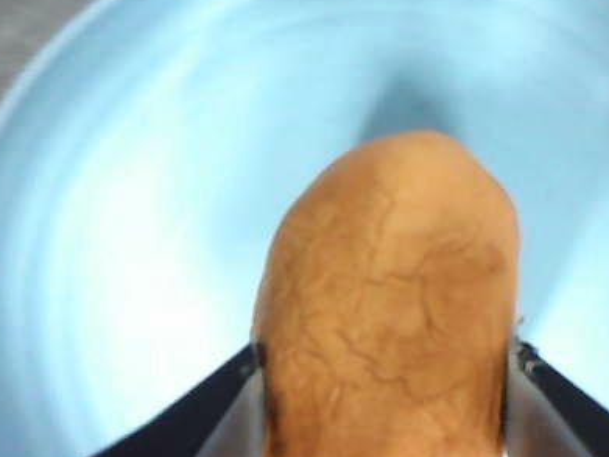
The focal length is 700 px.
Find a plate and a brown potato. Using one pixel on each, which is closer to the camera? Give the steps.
Plate: at (133, 175), depth ≈ 16.8 cm
Brown potato: at (385, 303), depth ≈ 11.3 cm
Compare the depths: 11.3 < 16.8
Closer: brown potato
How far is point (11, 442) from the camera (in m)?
0.17
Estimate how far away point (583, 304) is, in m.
0.18
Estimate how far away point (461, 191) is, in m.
0.12
